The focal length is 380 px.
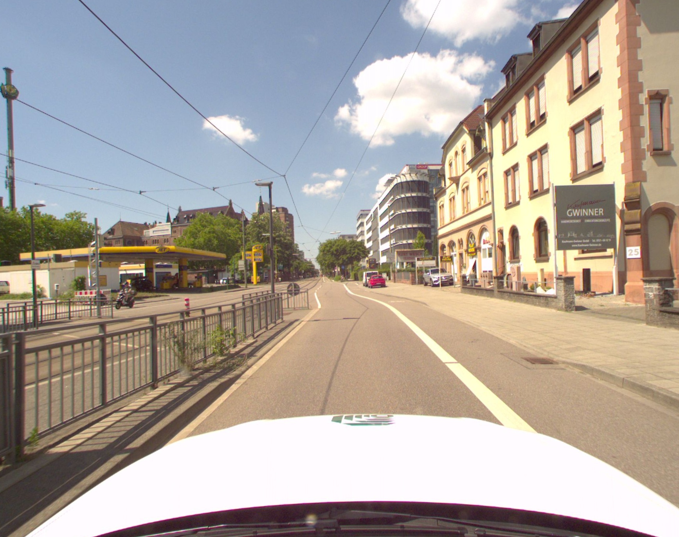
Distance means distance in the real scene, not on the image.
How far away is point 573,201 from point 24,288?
48481 millimetres

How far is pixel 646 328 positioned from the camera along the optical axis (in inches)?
301

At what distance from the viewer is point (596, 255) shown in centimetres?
1451

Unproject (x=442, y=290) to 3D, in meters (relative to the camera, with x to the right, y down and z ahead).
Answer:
(7.47, 1.55, 26.70)

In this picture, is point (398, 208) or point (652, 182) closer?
point (652, 182)

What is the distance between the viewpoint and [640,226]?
11871 mm

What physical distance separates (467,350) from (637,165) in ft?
34.8

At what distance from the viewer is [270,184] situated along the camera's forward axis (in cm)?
1246

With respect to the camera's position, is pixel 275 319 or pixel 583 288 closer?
pixel 275 319

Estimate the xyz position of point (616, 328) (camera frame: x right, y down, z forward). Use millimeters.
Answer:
(6021, 1294, 7930)

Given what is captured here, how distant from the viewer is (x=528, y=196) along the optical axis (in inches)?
782

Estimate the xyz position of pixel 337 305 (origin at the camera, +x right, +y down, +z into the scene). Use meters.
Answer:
(-0.02, 1.85, 19.07)

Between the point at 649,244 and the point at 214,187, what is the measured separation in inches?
646

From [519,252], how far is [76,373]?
22.3 m

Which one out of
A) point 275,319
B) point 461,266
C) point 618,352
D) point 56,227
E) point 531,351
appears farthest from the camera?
point 56,227

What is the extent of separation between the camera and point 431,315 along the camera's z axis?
13536 millimetres

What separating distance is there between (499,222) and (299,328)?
1789 cm

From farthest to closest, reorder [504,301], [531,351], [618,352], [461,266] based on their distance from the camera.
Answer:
[461,266], [504,301], [531,351], [618,352]

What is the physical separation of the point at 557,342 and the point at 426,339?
265 cm

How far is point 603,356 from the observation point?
595 centimetres

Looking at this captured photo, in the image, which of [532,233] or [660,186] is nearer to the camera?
[660,186]

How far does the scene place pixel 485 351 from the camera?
7098mm

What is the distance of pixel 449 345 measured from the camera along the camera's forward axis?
25.3ft
